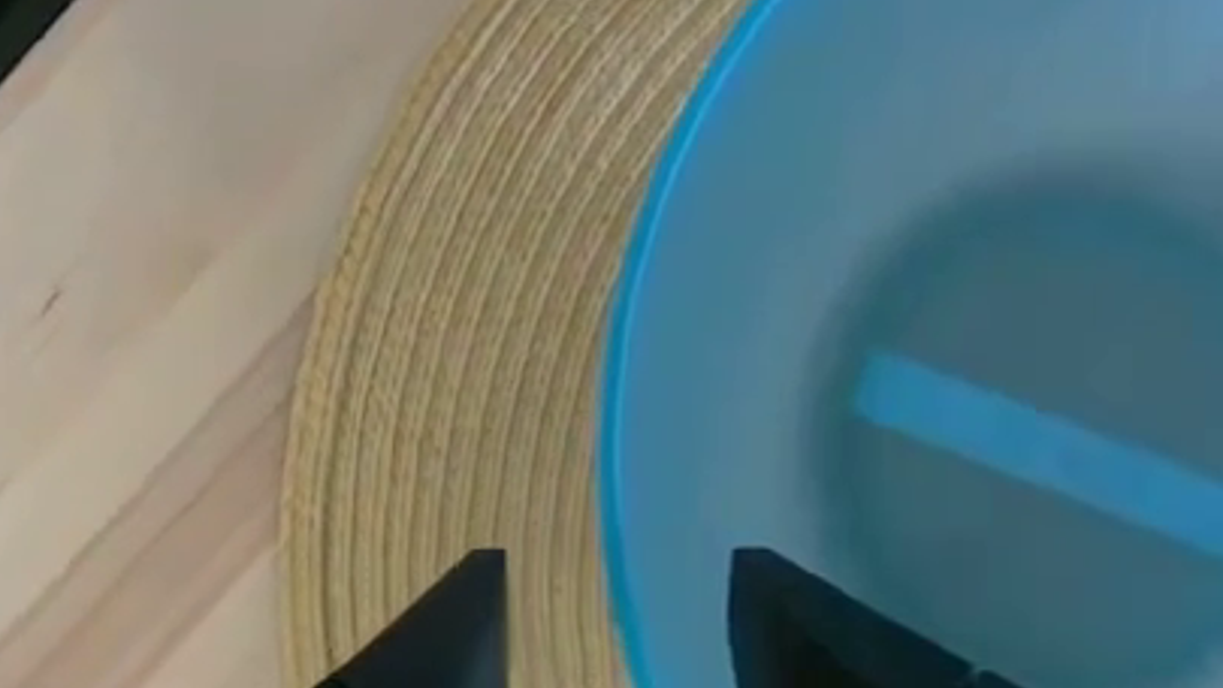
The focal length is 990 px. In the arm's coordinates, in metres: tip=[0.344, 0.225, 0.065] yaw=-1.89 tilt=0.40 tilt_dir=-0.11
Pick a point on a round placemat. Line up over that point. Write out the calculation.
Round placemat: pixel (442, 460)
Where the gripper would land: (636, 551)
Gap right in the picture ≈ -0.035 m
Gap up in the picture ≈ 0.016 m
Picture right, in the arm's axes = (cos(yaw), sin(yaw)) = (cos(-1.89), sin(-1.89)) = (-0.314, -0.949)
Picture up, in the arm's axes = (-sin(yaw), cos(yaw)) = (0.949, -0.314)
Move = gap right · picture right + gap up · picture up = -0.035 · (-0.314, -0.949) + 0.016 · (0.949, -0.314) = (0.026, 0.028) m
Goal = tip + move = (0.344, 0.225) + (0.026, 0.028) = (0.370, 0.253) m
Length of the move = √(0.026² + 0.028²) = 0.038 m
Already lined up (within 0.02 m)? 0.038 ≥ 0.02, so no
